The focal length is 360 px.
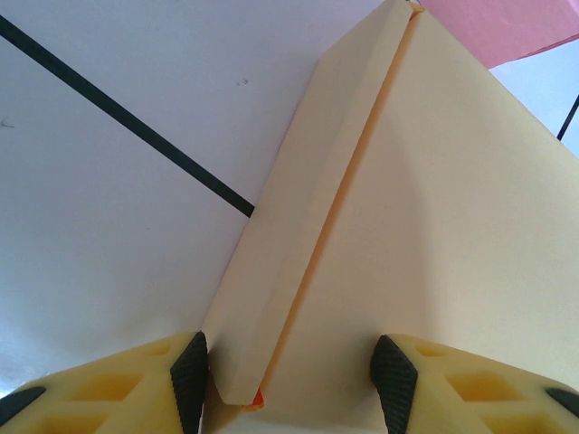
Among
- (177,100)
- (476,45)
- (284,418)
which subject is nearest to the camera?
(284,418)

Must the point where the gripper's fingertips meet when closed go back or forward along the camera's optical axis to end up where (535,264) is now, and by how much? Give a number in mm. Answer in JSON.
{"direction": "forward", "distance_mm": 22}

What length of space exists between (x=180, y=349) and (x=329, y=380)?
35mm

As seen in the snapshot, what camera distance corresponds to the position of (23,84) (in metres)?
0.09

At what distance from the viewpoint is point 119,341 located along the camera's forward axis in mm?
99

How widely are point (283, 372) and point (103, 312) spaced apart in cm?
5.4

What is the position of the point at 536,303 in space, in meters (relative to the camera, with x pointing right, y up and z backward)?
(0.082, -0.028, -0.117)

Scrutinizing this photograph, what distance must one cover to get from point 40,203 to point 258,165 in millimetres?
59

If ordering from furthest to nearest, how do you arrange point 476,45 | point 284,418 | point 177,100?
1. point 476,45
2. point 177,100
3. point 284,418

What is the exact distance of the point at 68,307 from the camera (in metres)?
0.09

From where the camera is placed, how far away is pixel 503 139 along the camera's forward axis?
107mm

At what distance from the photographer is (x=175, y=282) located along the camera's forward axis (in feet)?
0.34

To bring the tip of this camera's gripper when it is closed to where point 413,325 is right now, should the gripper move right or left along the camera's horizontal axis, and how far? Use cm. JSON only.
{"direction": "right", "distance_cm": 3.2}

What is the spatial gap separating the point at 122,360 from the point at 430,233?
0.260 feet

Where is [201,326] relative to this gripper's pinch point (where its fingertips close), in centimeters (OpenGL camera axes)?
(-2.8, 0.1, -1.5)

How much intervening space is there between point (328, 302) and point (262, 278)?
16mm

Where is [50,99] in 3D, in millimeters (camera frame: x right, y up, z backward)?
(-59, 30, -89)

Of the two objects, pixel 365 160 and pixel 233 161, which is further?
pixel 233 161

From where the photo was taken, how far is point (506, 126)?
108 millimetres

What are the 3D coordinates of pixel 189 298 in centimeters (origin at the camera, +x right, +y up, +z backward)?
(-2.9, -2.4, -10.7)

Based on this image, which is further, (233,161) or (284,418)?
(233,161)

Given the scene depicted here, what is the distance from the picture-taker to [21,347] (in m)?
0.09

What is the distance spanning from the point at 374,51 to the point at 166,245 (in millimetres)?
75

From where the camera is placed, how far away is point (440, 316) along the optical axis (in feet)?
0.32

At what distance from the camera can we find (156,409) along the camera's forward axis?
0.06 m

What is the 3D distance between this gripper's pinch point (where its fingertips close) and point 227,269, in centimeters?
3.1
